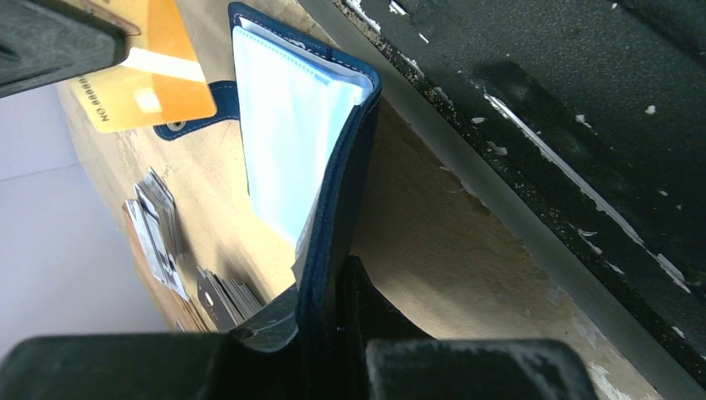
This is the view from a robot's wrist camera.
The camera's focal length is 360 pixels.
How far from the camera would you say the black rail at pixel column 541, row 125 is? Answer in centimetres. 8.5 cm.
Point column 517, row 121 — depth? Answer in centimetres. 8.9 cm.
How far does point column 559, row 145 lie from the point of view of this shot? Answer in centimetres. 8.4 cm.
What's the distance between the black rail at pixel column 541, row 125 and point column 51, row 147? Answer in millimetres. 949 mm.
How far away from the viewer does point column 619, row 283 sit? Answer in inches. 3.4 in.
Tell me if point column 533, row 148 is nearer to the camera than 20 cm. Yes.
